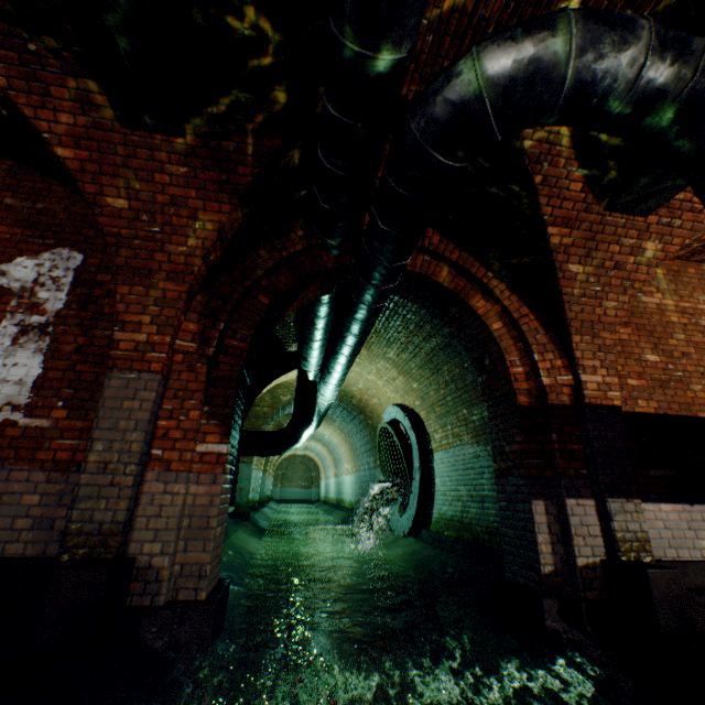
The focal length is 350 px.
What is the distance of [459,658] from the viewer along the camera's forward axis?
3.42 m

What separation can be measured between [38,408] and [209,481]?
5.60 feet

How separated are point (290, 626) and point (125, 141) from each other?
5.37m

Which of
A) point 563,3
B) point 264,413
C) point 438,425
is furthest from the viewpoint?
point 264,413

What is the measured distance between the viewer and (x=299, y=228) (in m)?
4.30

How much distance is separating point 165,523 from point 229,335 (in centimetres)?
185

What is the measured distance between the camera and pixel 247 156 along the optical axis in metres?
3.42

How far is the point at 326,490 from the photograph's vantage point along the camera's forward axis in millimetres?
29000

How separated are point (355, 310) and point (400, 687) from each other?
13.3 feet

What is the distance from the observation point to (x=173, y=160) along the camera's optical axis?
133 inches

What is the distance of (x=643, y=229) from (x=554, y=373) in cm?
196

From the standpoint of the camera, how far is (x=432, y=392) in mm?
7918

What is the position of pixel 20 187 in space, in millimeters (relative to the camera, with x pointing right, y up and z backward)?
(-3769, 1869, -4000)

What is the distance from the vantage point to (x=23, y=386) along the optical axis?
3287 millimetres

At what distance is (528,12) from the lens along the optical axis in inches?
107

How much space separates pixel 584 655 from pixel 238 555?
18.3 ft

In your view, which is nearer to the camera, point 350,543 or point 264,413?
point 350,543

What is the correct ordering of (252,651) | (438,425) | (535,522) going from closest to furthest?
(252,651), (535,522), (438,425)

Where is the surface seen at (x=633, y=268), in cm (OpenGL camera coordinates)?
(342, 102, -428)

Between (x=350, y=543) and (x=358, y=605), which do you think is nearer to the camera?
(x=358, y=605)

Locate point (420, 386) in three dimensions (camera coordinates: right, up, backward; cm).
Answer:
(160, -79, -834)

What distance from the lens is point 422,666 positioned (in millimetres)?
3223
